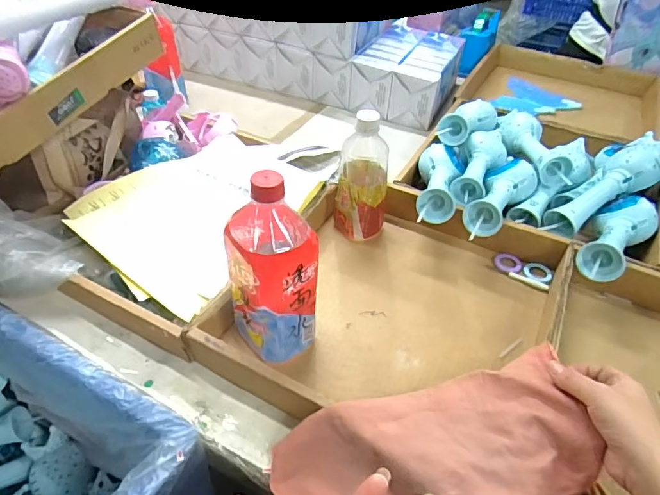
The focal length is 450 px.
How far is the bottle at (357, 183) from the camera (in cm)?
63.2
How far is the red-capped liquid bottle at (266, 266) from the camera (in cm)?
45.9
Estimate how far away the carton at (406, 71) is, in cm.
98.4
